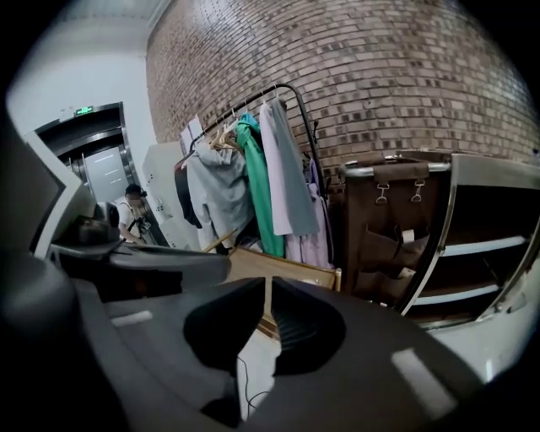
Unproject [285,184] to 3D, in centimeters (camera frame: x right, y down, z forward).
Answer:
(5.5, -10.9, 45.7)

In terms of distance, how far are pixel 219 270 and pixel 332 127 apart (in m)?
0.875

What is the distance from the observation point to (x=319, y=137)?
2.266 ft

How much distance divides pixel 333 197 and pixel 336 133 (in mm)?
406

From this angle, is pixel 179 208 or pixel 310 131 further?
pixel 179 208

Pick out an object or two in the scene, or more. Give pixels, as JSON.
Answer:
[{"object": "brown hanging organiser", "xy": [392, 229]}]

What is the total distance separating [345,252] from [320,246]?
0.129 metres

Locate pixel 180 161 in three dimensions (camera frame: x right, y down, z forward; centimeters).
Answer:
(-69.6, -40.9, 82.8)

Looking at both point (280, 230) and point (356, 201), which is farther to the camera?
point (280, 230)

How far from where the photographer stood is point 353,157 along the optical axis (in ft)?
2.118

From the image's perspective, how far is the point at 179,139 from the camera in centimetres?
133.3

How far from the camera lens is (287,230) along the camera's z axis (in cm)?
53.6

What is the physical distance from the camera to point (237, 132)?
474mm

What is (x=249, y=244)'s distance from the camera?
1263mm

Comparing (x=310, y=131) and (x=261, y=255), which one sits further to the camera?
(x=261, y=255)

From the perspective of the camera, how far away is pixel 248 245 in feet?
4.095

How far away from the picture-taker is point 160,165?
1.226 m

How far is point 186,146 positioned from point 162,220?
0.974 meters
